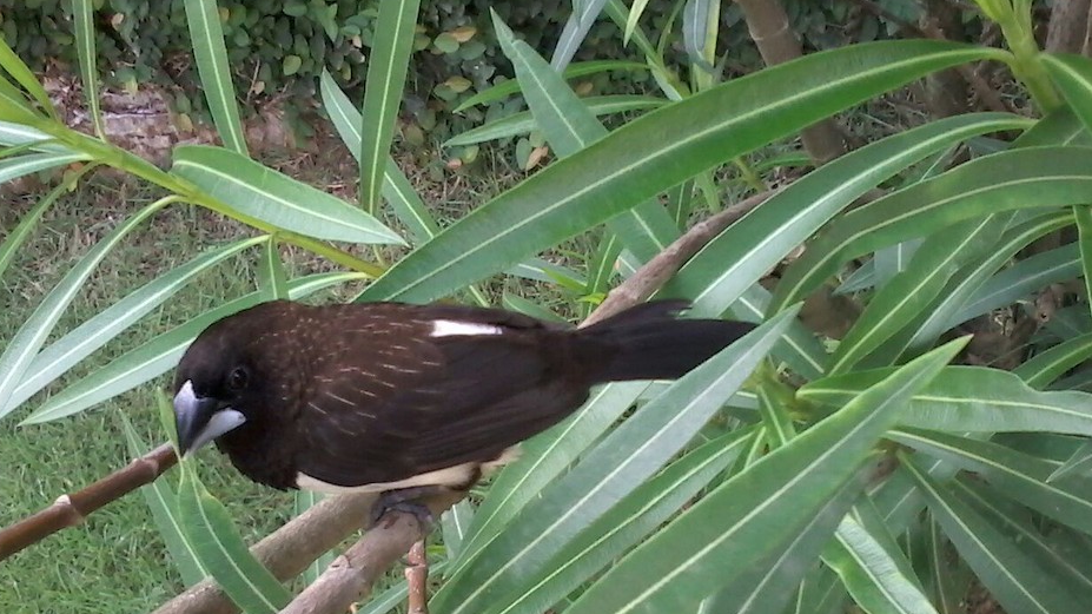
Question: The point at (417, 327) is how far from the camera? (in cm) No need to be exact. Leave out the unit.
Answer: 39

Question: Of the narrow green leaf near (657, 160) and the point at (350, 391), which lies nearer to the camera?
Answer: narrow green leaf near (657, 160)

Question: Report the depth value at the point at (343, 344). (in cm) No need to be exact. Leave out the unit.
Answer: 38

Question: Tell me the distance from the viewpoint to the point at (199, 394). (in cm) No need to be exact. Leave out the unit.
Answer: 38

